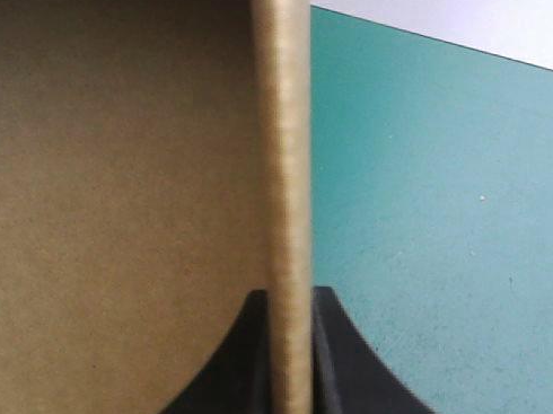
<question>What depth does the camera see the spot at column 533, row 300 at?</question>
<answer>43 centimeters</answer>
<question>Distance from camera to the spot at column 446, row 36: does it exceed 80 centimeters? True or false?</question>
<answer>False</answer>
<question>Please tell me the depth of the spot at column 454, row 219 as seen from the camera.</question>
<answer>47 centimeters</answer>
<question>Given the spot at column 335, row 207 and the spot at column 292, row 355, return the one farther from the camera.</question>
<answer>The spot at column 335, row 207</answer>
